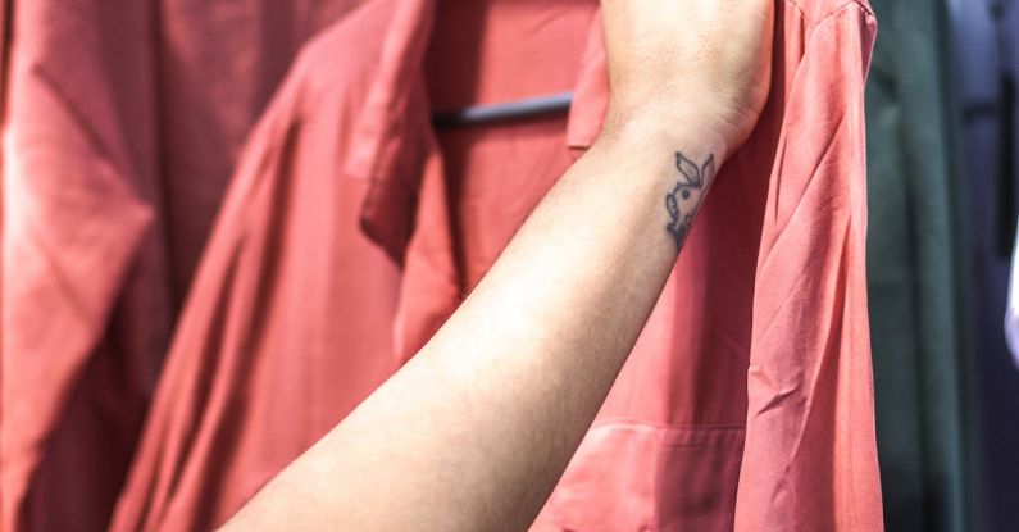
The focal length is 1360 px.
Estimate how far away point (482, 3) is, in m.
0.811
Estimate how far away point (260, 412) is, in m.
0.806
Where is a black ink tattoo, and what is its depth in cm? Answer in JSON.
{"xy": [686, 195], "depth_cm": 58.2}
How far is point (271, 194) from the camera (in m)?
0.806
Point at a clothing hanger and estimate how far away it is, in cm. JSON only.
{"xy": [504, 112], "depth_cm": 78.6}
